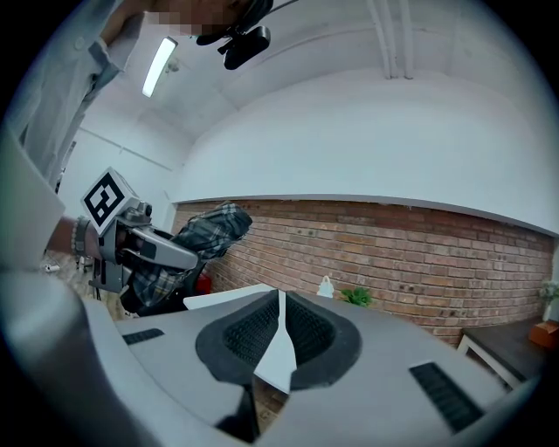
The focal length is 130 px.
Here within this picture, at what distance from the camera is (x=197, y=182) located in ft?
6.141

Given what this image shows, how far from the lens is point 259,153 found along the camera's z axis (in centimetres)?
118.8

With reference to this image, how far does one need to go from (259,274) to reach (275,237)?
1.142 feet

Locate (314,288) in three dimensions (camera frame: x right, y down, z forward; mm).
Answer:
(228, 440, 809)

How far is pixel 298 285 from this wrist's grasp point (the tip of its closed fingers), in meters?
0.871

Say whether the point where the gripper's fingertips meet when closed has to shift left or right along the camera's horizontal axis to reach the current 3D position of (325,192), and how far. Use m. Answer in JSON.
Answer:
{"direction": "right", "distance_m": 0.283}

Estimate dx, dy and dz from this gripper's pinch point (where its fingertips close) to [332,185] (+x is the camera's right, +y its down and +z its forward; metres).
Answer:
(0.325, -0.280, 0.657)

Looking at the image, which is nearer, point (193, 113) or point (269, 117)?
point (269, 117)

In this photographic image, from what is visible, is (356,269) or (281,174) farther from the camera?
(281,174)

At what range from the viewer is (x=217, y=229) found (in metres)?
0.195

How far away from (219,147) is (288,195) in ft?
5.273

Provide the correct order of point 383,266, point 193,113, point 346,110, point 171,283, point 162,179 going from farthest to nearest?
1. point 162,179
2. point 193,113
3. point 346,110
4. point 383,266
5. point 171,283

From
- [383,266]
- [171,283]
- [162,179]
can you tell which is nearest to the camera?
[171,283]

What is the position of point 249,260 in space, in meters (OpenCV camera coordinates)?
(-0.283, 0.348, 1.157)

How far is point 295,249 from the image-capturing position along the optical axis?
0.952 metres

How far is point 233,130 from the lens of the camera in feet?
5.491

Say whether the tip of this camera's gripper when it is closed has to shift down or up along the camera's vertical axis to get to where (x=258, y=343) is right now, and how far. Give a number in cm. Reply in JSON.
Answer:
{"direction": "down", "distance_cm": 3.0}

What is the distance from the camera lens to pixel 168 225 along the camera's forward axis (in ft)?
8.539

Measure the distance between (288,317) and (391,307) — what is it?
2.892ft

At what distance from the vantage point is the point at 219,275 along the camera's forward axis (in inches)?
52.41

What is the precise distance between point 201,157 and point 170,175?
1.299 meters

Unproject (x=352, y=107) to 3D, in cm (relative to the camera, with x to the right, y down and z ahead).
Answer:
(57.3, -91.6, 77.5)

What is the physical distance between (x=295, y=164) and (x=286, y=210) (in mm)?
372

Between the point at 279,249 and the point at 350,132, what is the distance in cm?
101.4

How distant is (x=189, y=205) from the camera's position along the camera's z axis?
2.232 meters

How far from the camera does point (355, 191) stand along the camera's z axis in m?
0.687

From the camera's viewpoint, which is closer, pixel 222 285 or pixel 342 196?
pixel 342 196
